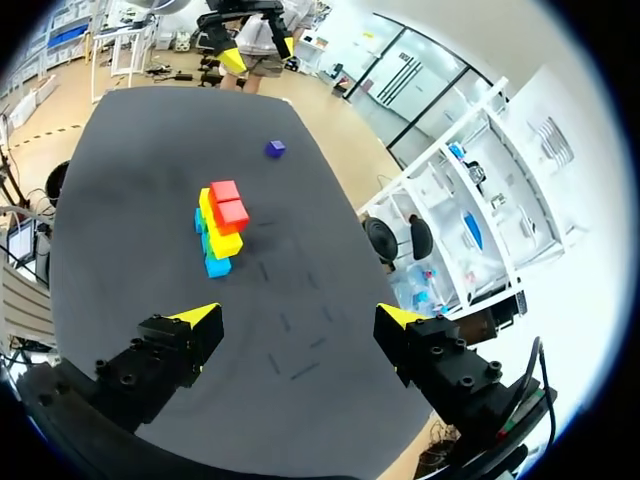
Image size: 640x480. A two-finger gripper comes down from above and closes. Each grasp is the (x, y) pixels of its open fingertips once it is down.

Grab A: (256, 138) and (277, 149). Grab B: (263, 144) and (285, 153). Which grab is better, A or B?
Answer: B

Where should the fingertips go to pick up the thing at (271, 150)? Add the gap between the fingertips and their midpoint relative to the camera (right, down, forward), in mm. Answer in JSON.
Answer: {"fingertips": [[263, 145], [285, 156]], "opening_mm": 62, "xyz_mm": [-82, -205, 495]}

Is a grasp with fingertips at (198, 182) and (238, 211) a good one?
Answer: No

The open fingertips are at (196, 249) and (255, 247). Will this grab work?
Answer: No

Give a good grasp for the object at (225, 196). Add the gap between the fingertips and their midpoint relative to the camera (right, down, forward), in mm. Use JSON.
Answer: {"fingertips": [[193, 215], [247, 205]], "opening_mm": 77, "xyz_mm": [-110, -30, 255]}

